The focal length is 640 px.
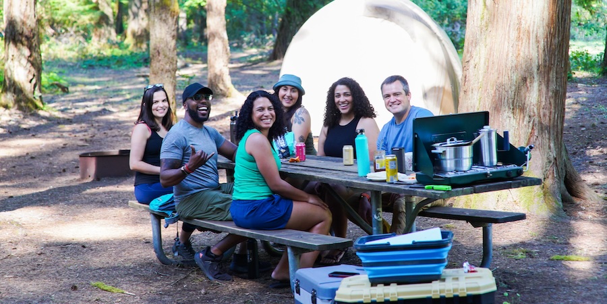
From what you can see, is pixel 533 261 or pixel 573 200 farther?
pixel 573 200

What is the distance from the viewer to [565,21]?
606 cm

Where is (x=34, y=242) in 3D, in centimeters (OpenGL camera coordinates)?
(-255, -85, -603)

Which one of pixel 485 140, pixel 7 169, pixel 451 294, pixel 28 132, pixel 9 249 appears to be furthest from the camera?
pixel 28 132

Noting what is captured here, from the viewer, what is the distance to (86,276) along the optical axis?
500cm

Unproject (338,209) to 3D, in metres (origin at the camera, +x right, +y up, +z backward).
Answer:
(0.29, -0.47, -5.24)

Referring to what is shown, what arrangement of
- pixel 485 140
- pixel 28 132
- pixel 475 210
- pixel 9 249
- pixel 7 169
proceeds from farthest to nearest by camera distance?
pixel 28 132
pixel 7 169
pixel 9 249
pixel 475 210
pixel 485 140

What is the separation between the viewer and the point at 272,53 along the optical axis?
92.2 ft

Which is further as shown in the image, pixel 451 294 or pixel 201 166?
pixel 201 166

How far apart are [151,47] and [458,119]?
807 cm

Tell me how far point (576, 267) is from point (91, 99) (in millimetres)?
16592

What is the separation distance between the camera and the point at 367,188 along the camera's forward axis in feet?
13.2

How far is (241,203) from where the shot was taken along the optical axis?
178 inches

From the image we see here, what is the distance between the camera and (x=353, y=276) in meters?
3.54

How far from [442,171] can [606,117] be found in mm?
8015

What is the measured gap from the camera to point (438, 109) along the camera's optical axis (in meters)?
10.6

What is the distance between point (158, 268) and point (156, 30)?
6717 mm

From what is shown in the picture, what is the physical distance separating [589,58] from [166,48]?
12218mm

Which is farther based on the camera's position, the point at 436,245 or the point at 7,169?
the point at 7,169

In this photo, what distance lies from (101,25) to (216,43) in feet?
79.5

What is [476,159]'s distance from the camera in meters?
4.02

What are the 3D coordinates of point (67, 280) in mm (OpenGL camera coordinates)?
(-1818, -986, -4918)

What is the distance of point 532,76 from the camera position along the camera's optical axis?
5914 mm
